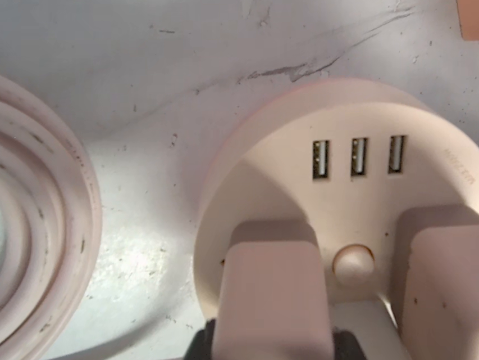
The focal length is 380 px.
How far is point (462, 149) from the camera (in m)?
0.11
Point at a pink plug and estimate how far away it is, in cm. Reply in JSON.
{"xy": [270, 319], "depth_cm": 7.4}
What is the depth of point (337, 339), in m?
0.08
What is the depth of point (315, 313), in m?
0.08
